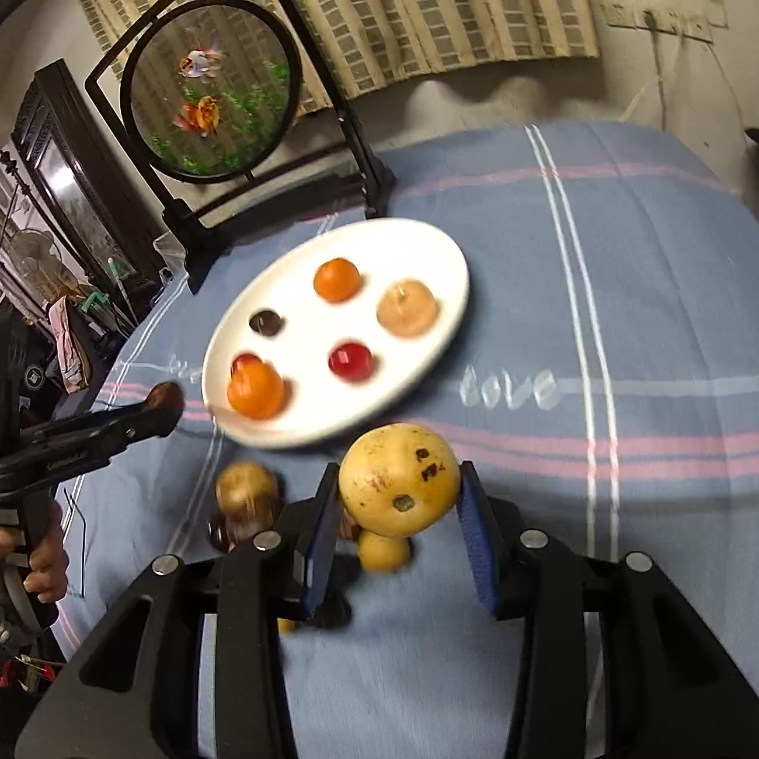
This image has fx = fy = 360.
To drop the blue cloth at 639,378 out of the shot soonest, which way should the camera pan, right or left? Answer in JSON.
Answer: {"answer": "left"}
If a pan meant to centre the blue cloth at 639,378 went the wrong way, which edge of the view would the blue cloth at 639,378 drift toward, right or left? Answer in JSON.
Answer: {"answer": "right"}
